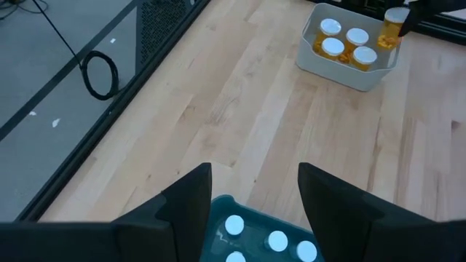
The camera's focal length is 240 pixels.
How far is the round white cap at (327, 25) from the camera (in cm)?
50.3
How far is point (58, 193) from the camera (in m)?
0.396
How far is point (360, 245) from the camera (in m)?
0.062
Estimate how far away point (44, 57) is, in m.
1.604
